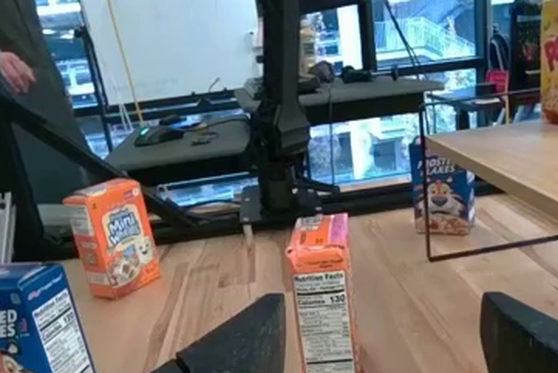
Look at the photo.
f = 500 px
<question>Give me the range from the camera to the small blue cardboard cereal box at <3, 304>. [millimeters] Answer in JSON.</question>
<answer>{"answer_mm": 334}</answer>
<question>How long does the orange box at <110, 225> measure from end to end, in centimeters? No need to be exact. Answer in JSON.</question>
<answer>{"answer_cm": 13}</answer>
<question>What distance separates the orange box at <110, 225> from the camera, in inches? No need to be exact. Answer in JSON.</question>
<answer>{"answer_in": 22}</answer>
